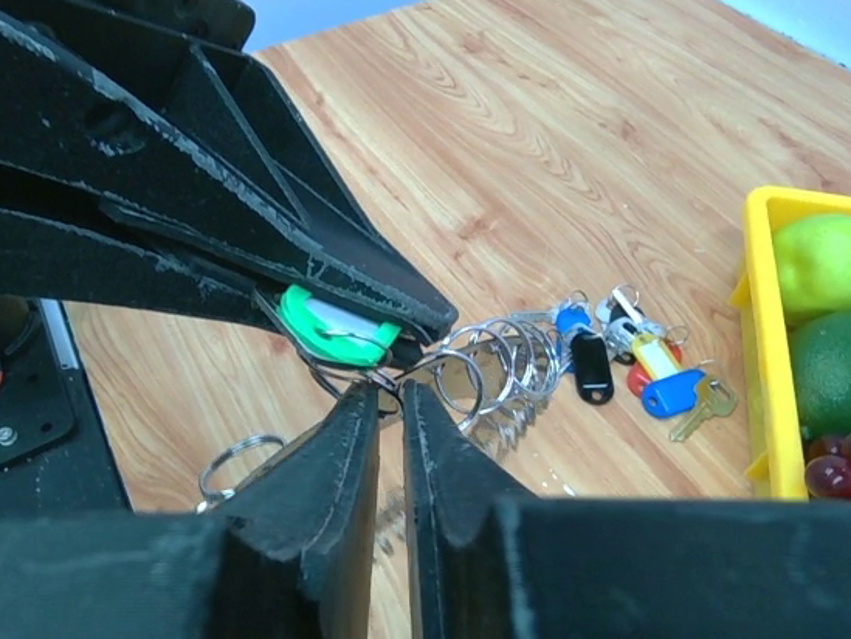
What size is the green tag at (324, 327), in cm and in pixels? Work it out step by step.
True size ≈ 2.4 cm
Opposite edges: (278, 309), (387, 353)
Size in pixels = √((387 - 278)² + (353 - 309)²) = 118 px
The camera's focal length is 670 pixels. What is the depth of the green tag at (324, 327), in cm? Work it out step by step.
Distance from the camera = focal length · true size / size in pixels = 670 · 2.4 / 118 = 13.6 cm
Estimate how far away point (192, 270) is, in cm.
12.2
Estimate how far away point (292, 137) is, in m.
0.16
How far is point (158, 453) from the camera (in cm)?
38.2
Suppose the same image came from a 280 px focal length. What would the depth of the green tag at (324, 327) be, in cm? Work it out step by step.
Distance from the camera = focal length · true size / size in pixels = 280 · 2.4 / 118 = 5.7 cm
